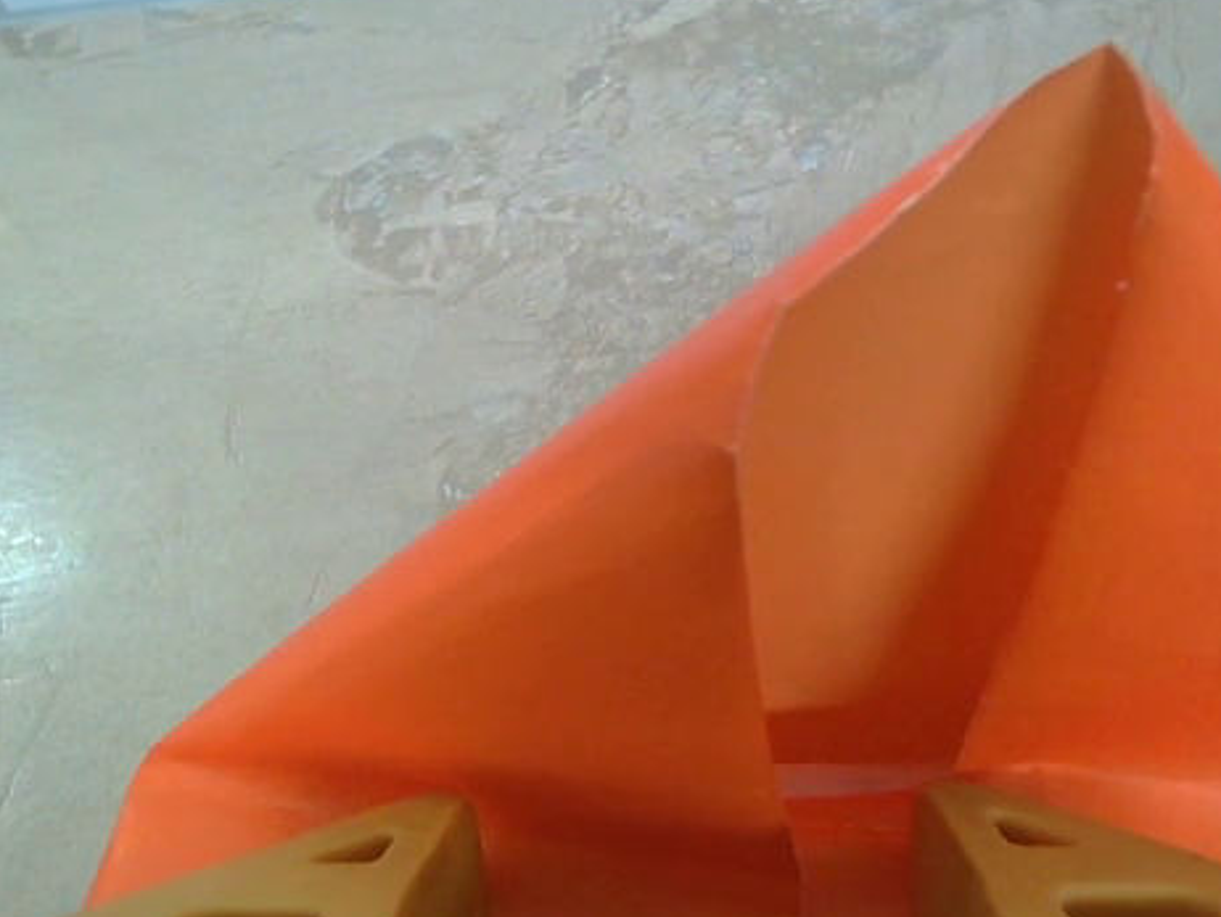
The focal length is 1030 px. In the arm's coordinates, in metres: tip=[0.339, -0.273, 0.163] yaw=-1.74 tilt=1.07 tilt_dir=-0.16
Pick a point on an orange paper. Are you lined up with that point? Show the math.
Orange paper: pixel (1021, 495)
Going straight down, the gripper lands at: (688, 836)
Offset right in the image ≈ 0.024 m
Offset up in the image ≈ 0.015 m
Image right, in the arm's axes = (cos(yaw), sin(yaw)) = (cos(-1.74), sin(-1.74)) = (-0.168, -0.986)
Image up, in the arm's axes = (-sin(yaw), cos(yaw)) = (0.986, -0.168)
Move = offset right × image right + offset up × image up = 0.024 × (-0.168, -0.986) + 0.015 × (0.986, -0.168) = (0.011, -0.026) m
New position = tip + move = (0.339, -0.273) + (0.011, -0.026) = (0.350, -0.299) m
Length of the move = √(0.011² + (-0.026)²) = 0.028 m
Lined up (within 0.02 m)? 0.028 ≥ 0.02, so no
